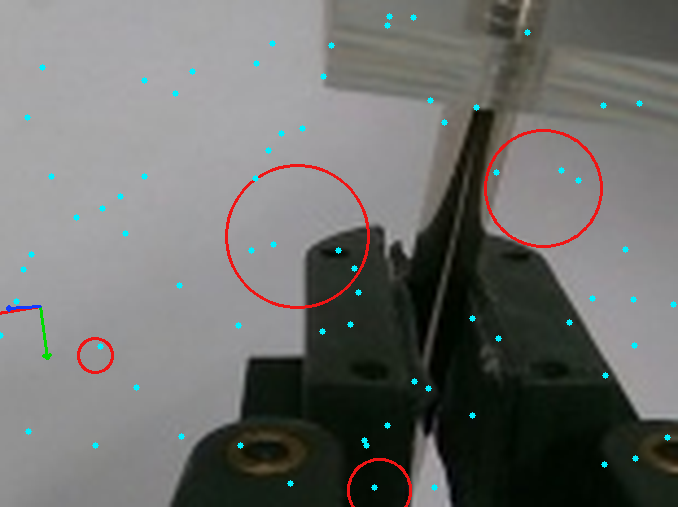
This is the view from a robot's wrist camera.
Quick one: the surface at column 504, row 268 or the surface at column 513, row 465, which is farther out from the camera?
surface at column 504, row 268
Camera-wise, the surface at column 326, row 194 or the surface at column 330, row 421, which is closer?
surface at column 330, row 421
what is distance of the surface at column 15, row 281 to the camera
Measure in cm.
17.2
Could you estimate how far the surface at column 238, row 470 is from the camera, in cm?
7.0
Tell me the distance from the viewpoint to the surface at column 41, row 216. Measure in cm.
18.1
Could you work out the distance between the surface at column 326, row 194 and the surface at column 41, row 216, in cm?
5.5
